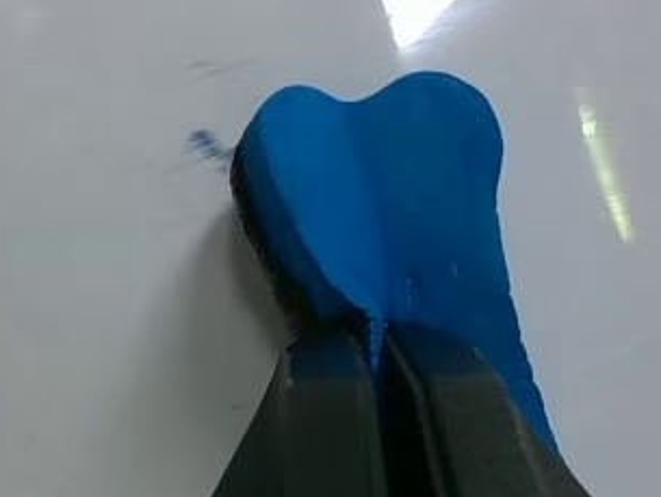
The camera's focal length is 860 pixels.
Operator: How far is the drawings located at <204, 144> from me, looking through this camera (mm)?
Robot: 120 mm
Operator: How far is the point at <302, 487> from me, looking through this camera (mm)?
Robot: 66 mm
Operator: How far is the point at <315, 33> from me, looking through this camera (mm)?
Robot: 132 mm
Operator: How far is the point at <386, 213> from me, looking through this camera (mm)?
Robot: 111 mm
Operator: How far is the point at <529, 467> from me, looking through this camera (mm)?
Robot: 69 mm
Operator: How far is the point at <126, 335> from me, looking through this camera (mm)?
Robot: 108 mm
